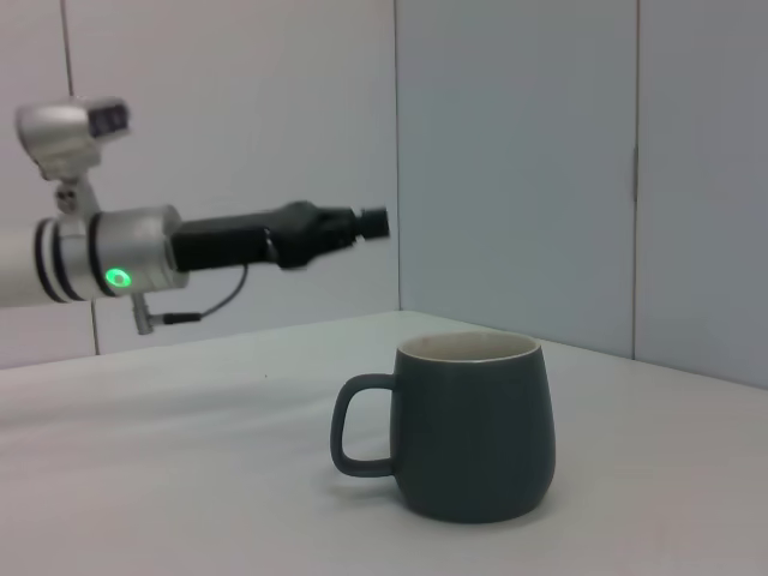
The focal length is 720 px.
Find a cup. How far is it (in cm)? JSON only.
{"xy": [471, 459], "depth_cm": 38.7}
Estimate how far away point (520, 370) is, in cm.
39.3
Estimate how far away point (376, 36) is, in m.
0.926
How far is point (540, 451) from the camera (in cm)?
40.1
